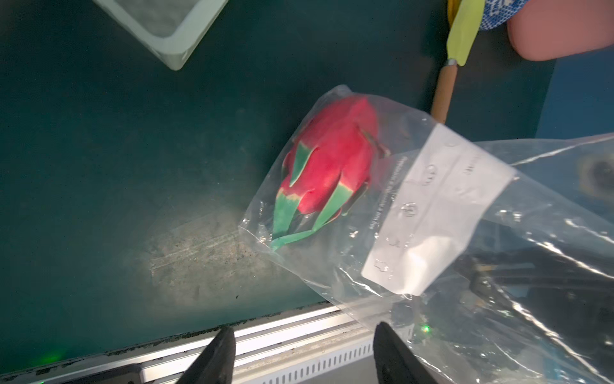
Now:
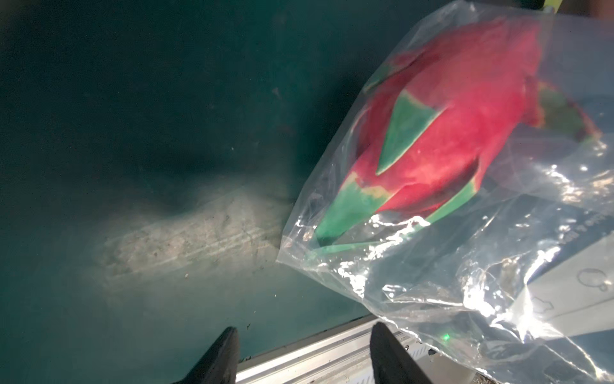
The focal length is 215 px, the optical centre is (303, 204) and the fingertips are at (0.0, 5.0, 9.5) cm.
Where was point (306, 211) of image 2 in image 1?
[264, 215]
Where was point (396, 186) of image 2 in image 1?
[303, 192]
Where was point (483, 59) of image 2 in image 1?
[334, 119]
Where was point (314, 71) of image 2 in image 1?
[265, 133]
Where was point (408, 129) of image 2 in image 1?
[301, 160]
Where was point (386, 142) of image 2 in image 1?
[293, 168]
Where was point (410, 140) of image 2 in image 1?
[302, 166]
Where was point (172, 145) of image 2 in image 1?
[184, 184]
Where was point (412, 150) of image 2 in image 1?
[305, 171]
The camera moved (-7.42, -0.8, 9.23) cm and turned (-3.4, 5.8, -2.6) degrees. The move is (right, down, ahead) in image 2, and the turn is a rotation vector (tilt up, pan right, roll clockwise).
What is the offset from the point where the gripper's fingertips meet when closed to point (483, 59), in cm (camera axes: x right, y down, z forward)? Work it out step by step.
Match in image 1: (334, 119)
Lens distortion: small
With the camera's turn undone = (334, 119) rotated by (3.4, -5.8, 2.6) degrees = (317, 106)
Disparity in x = 317 - 483 = -166 px
Pixels from centre = 317 - 303 = 14 px
Depth = (focal length * move right - pixels from centre * move ahead) / disparity = (215 * (-7.42) - 14 * 9.23) / (-166) = (-1595.3 - 129.22) / (-166) = -1724.52 / (-166) = 10.4 cm
Right of the camera ≈ 8.7 cm
Down from the camera ≈ -6.6 cm
Offset = (right, down, depth) - fingertips = (8.7, -6.6, 10.4) - (0.0, 5.0, 9.5) = (8.7, -11.6, 0.9) cm
If I closed now, would that point be between the fingertips? no
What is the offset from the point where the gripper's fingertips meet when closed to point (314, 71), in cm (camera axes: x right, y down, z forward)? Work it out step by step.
Match in image 1: (265, 133)
Lens distortion: small
With the camera's turn undone = (265, 133) rotated by (3.4, -5.8, 2.6) degrees = (245, 114)
Disparity in x = 245 - 314 = -69 px
Pixels from centre = 245 - 303 = -58 px
Depth = (focal length * move right - pixels from centre * move ahead) / disparity = (215 * (-7.42) - (-58) * 9.23) / (-69) = (-1595.3 - (-535.34)) / (-69) = -1059.96 / (-69) = 15.4 cm
Right of the camera ≈ 0.8 cm
Down from the camera ≈ -9.0 cm
Offset = (right, down, depth) - fingertips = (0.8, -9.0, 15.4) - (0.0, 5.0, 9.5) = (0.8, -14.0, 5.9) cm
If I closed now, would that point be between the fingertips? no
